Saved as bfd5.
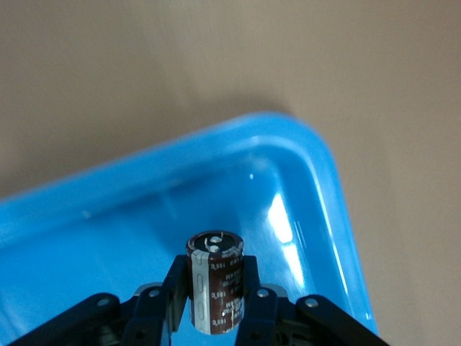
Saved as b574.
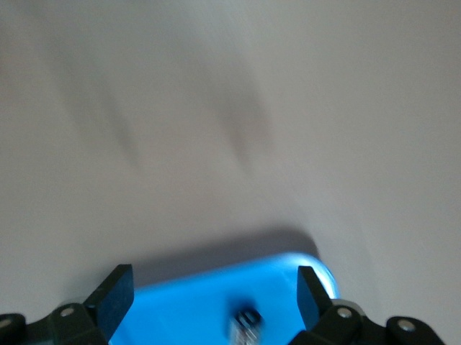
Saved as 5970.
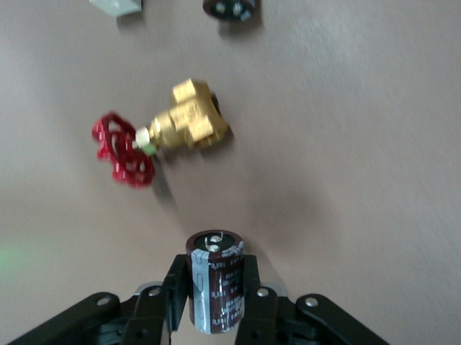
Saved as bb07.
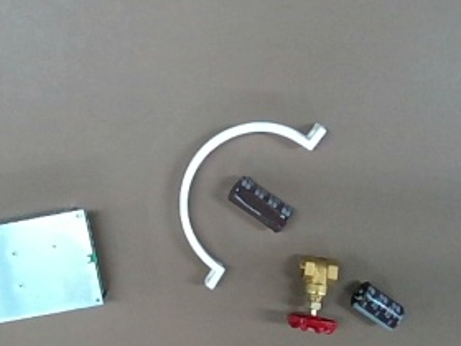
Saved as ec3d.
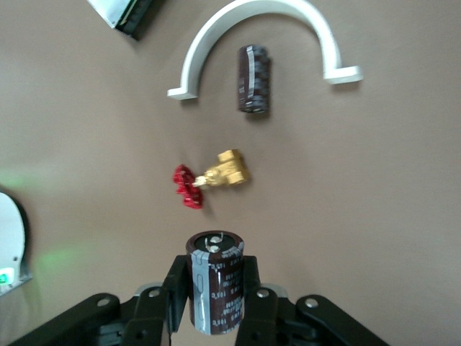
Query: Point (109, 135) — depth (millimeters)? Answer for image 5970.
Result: 163
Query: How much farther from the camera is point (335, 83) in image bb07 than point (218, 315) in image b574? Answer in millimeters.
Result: 381
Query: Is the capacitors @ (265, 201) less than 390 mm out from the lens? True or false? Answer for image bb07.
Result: False.
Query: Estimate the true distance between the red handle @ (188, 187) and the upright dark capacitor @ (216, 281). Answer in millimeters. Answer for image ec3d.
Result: 172
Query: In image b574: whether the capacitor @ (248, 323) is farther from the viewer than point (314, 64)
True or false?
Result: True.
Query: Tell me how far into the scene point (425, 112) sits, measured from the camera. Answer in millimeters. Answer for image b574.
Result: 234
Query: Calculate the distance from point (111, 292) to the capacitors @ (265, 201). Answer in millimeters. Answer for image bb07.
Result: 190
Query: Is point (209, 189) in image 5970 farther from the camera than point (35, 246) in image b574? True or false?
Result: False.
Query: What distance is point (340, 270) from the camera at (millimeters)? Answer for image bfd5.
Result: 150
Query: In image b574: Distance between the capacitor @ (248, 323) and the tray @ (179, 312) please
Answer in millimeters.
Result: 71
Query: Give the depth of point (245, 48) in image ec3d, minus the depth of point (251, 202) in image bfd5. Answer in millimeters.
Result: 104
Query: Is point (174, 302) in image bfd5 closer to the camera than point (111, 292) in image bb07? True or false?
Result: True.
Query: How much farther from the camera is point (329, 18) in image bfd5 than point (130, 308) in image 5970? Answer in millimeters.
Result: 39
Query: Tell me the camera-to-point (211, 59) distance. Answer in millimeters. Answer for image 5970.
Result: 182
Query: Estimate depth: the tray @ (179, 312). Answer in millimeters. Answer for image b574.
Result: 283
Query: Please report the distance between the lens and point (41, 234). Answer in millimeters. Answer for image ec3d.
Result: 463
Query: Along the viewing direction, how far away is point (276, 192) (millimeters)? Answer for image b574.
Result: 254
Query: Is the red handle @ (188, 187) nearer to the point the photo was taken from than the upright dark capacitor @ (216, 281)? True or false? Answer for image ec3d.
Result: False.
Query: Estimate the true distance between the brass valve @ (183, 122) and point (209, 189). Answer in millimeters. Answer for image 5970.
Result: 50
